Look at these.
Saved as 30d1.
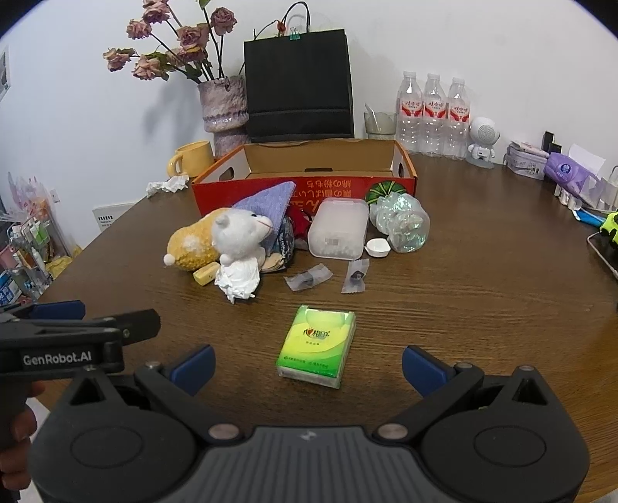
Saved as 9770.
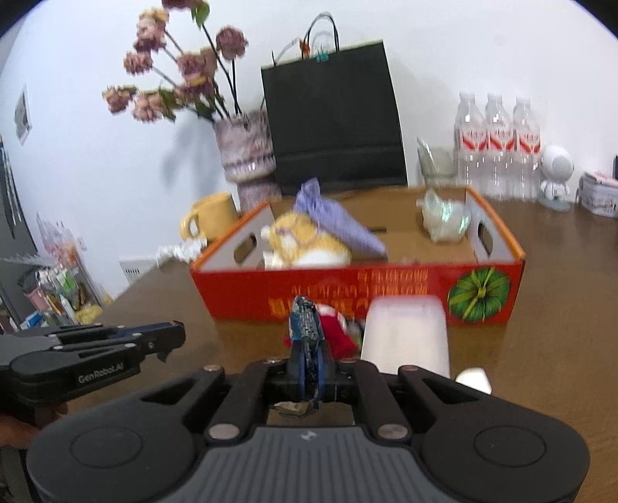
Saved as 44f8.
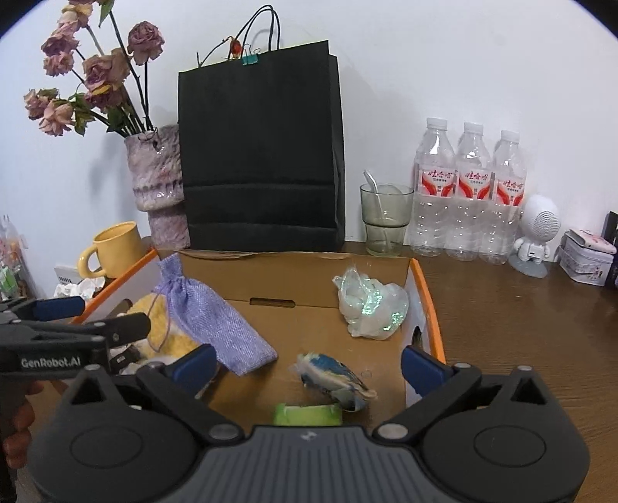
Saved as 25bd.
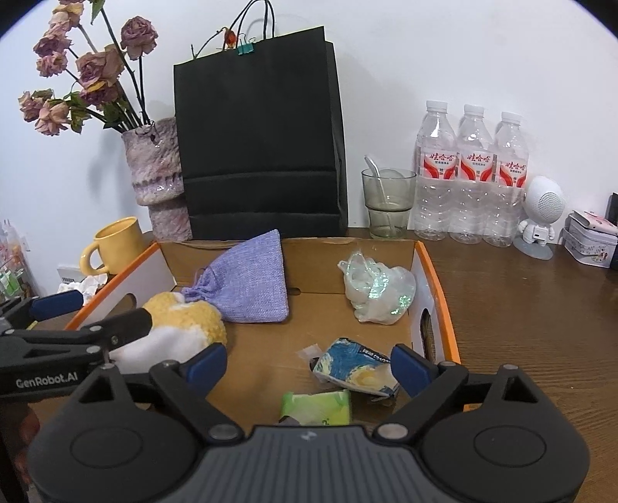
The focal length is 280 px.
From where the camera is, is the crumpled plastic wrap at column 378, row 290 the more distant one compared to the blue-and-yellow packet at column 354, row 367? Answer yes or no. Yes
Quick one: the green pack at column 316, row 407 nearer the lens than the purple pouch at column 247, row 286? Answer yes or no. Yes
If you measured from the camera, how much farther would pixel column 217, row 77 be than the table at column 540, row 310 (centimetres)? 5.4 cm
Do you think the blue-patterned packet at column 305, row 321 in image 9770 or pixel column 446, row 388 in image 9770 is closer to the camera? Pixel column 446, row 388 in image 9770
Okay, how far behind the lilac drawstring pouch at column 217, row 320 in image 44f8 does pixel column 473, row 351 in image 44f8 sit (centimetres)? 3.7 cm
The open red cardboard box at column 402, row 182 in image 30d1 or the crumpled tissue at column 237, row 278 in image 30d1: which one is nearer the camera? The crumpled tissue
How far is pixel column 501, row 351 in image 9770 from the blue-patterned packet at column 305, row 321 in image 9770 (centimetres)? 19.3 cm
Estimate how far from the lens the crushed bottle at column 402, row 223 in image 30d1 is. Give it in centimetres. 31.8 cm
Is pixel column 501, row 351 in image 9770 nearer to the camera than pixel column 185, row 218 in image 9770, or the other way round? Pixel column 501, row 351 in image 9770
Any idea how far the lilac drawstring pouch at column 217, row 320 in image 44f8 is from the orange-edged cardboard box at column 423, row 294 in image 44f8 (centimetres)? 17.9 cm
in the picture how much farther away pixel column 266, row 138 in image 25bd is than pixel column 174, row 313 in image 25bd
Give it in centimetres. 13.3 cm
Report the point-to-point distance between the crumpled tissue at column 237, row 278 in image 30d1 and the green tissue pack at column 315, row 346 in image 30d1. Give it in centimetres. 11.9 cm
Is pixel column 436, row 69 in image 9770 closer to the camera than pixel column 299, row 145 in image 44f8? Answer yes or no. No
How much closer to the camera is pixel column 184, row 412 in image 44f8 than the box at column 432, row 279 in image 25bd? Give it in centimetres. 16.6 cm
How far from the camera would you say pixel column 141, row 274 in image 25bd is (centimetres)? 31.6 cm
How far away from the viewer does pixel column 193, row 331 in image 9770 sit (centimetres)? 32.4 cm
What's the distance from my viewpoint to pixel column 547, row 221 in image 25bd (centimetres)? 35.2 cm
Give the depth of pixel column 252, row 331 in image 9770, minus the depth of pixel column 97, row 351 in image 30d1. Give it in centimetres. 20.4 cm
